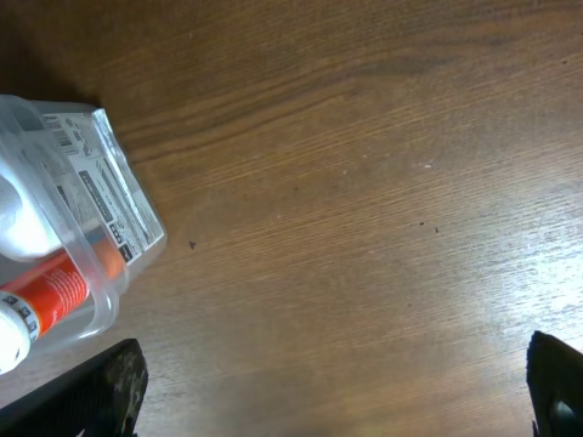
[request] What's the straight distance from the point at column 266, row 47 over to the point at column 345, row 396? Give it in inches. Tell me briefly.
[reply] Looks like 10.6 inches.
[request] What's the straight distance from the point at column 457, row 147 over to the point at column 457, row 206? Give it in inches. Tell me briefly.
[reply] Looks like 1.6 inches.
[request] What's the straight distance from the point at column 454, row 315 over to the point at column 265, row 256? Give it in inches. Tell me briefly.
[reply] Looks like 5.8 inches.
